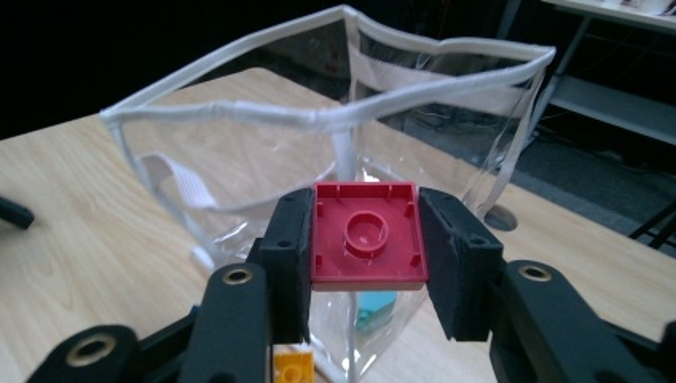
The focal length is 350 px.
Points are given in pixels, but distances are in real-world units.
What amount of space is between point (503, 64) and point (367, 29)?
121 millimetres

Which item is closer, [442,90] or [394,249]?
[394,249]

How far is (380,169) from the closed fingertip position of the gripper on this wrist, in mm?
360

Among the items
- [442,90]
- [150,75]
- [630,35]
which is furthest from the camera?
[630,35]

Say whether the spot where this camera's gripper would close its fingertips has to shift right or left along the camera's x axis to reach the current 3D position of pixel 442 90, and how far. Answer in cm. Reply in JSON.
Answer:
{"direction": "right", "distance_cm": 5.2}

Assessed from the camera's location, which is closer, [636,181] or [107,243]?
[107,243]

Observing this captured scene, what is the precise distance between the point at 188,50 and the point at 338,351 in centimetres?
151.8

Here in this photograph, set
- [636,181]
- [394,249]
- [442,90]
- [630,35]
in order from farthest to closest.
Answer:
[636,181] > [630,35] > [442,90] > [394,249]

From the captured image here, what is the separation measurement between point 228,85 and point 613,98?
1756 millimetres

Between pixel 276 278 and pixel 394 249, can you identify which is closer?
pixel 276 278

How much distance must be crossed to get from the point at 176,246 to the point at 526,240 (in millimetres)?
386

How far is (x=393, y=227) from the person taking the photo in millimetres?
91

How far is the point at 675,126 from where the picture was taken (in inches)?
58.18

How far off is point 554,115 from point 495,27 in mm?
580

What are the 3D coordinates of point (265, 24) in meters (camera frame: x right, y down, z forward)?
(-0.346, -0.802, 1.659)

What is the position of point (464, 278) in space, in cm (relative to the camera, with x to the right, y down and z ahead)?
(2.5, 1.7, 6.7)

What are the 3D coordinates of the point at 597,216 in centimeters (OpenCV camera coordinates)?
(109.9, 10.4, 145.6)

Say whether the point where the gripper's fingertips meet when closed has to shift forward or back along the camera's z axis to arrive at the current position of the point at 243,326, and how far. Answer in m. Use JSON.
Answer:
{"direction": "back", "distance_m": 0.060}

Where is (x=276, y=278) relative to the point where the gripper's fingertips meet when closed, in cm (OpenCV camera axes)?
(-2.1, 1.0, -4.5)

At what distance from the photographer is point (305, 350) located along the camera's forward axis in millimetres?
276

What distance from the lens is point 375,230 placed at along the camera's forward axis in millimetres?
91

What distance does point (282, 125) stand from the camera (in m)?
0.181

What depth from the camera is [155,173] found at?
25.8 centimetres

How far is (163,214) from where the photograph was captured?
14.95 inches

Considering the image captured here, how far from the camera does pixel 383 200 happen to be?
96 millimetres

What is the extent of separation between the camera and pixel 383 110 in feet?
0.579

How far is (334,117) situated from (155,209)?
30.4cm
